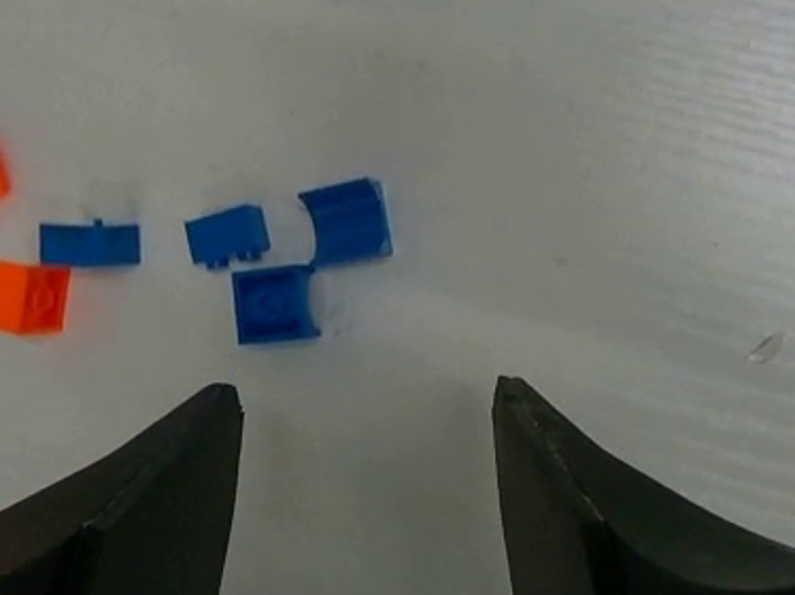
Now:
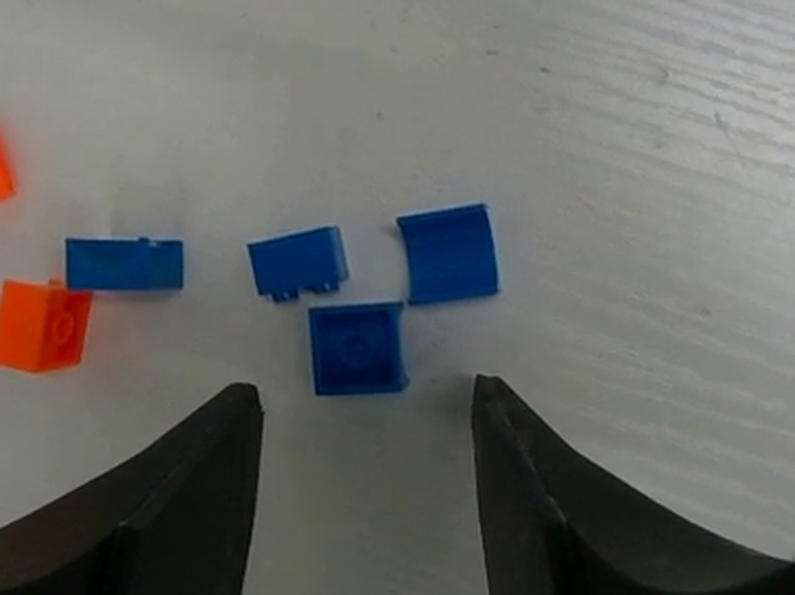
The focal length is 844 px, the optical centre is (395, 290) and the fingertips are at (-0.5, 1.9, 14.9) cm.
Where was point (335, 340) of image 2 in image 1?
[252, 298]
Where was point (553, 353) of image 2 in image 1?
[437, 305]
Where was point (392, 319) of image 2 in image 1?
[298, 279]
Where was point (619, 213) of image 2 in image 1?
[491, 182]
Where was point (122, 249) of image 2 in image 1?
[85, 231]
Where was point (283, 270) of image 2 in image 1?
[213, 243]
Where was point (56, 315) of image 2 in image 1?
[36, 287]
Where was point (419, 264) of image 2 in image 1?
[322, 233]
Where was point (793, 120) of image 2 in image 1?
[626, 93]
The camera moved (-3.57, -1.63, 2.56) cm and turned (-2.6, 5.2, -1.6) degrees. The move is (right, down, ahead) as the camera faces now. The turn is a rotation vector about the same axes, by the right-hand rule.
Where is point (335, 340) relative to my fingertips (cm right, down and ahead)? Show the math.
Match in image 1: (252, 298)
Lens distortion: small
With the camera's turn undone = (252, 298) rotated by (2.6, -5.2, 1.6) degrees = (172, 254)
Shift in x = 172 - 335 = -163 px
Pixels from centre = 172 - 395 = -223 px
Depth = (focal length * move right - pixels from centre * move ahead) / shift = (844 * (-3.57) - (-223) * 2.56) / (-163) = (-3013.08 - (-570.88)) / (-163) = -2442.2 / (-163) = 15.0 cm
Right of the camera = (x - centre x) * depth / focal length = (335 - 395) * 15.0 / 844 = -1.1 cm
Down from the camera = (y - centre y) * depth / focal length = (340 - 290) * 15.0 / 844 = 0.9 cm
Offset = (right, down, depth) - fingertips = (-1.1, 0.9, 15.0) - (-0.5, 1.9, 14.9) = (-0.6, -1.0, 0.1) cm
Between the fingers? maybe
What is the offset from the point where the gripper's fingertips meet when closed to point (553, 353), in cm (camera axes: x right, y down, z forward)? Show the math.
Match in image 1: (437, 305)
Lens distortion: small
With the camera's turn undone = (437, 305) rotated by (2.6, -5.2, 1.6) degrees = (360, 267)
Shift in x = 360 - 553 = -193 px
Pixels from centre = 360 - 395 = -35 px
Depth = (focal length * move right - pixels from centre * move ahead) / shift = (844 * (-3.57) - (-35) * 2.56) / (-193) = (-3013.08 - (-89.6)) / (-193) = -2923.48 / (-193) = 15.1 cm
Right of the camera = (x - centre x) * depth / focal length = (553 - 395) * 15.1 / 844 = 2.8 cm
Down from the camera = (y - centre y) * depth / focal length = (353 - 290) * 15.1 / 844 = 1.1 cm
Offset = (right, down, depth) - fingertips = (2.8, 1.1, 15.1) - (-0.5, 1.9, 14.9) = (3.3, -0.8, 0.2) cm
Between the fingers? maybe
